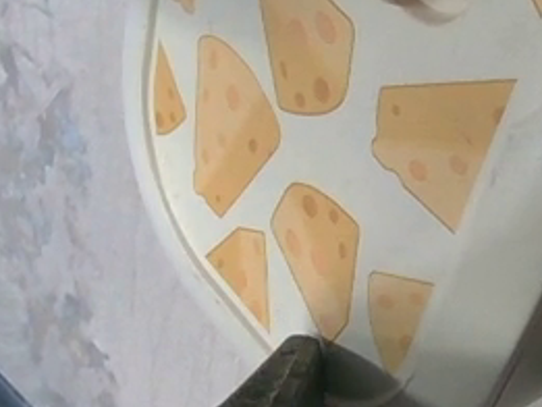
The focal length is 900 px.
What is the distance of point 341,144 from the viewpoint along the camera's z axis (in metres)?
0.122

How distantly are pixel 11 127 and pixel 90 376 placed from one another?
10.1cm

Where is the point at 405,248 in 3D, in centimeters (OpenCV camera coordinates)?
(1.7, 0.6, 11.5)

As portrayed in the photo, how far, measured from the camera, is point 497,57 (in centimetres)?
9.5

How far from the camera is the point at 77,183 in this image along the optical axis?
1.112ft

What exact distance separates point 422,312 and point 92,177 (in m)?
0.226

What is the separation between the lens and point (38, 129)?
0.356 meters

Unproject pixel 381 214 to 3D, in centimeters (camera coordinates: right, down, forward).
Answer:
(1.5, 0.1, 11.8)

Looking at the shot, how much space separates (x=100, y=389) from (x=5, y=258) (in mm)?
89

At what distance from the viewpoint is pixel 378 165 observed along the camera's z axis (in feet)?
0.381

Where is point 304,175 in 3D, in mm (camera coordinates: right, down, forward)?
(5, -4, 131)

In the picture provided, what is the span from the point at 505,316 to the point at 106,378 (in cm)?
27.3

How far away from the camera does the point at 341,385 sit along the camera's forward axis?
13.4cm

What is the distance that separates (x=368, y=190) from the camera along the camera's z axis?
0.119 m

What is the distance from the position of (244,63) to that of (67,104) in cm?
20.3

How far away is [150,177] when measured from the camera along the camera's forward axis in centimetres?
16.6

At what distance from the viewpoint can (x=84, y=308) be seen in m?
0.360

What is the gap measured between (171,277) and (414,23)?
0.658 feet
